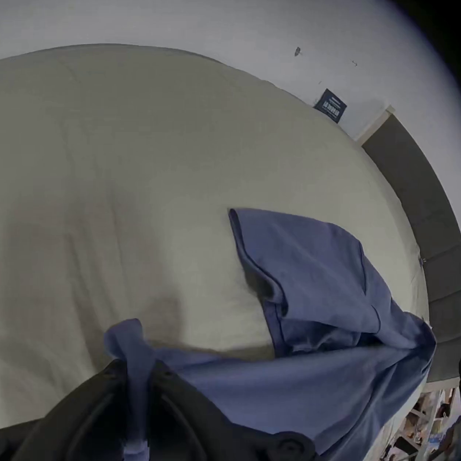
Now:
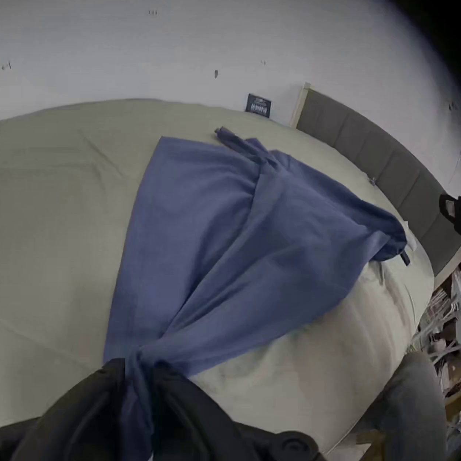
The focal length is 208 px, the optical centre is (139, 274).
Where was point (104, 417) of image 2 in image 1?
on the gripper
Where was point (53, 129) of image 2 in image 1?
[20, 107]
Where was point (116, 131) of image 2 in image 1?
[145, 146]
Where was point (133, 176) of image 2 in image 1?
hidden
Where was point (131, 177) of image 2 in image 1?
hidden
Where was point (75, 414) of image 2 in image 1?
on the gripper
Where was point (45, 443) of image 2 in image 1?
on the gripper
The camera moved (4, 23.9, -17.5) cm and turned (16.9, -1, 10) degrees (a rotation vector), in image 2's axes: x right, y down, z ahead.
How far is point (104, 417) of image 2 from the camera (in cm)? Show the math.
Same point in image 1: it moves with the camera, so can't triangulate
Estimated depth ≈ 7.0 cm
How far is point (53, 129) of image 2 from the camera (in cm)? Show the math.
Same point in image 1: (20, 107)
Lens distortion: too large to triangulate
Estimated depth ≈ 40.1 cm
